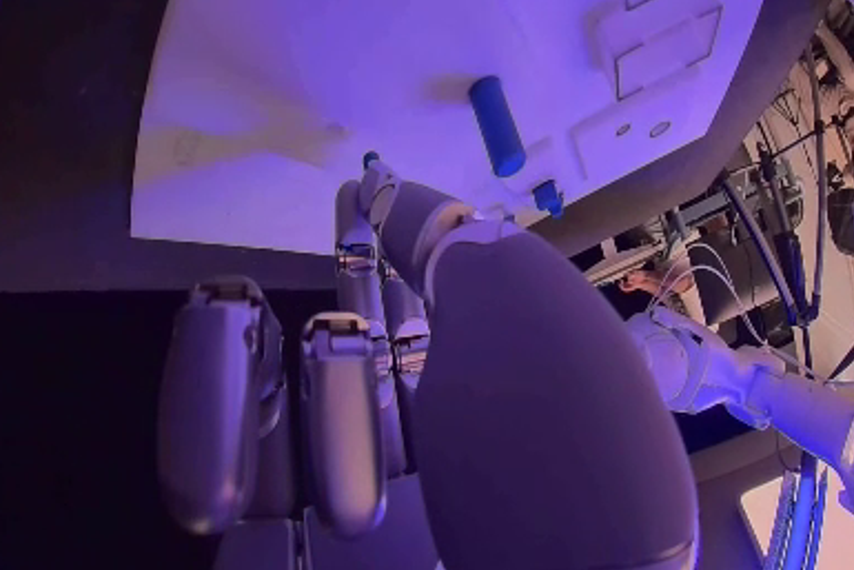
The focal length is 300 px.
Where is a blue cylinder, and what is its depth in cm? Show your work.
Position in the image: (497, 129)
Endpoints: (482, 78), (513, 173)
Span in pixels = √((513 − 482)² + (173 − 78)²) = 100 px
True span ≈ 4.2 cm
Distance = focal length × true span / span in pixels = 300 × 4.2 / 100 = 12.6 cm
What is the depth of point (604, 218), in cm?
49.9
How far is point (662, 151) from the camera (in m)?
0.281
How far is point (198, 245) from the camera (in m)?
0.175
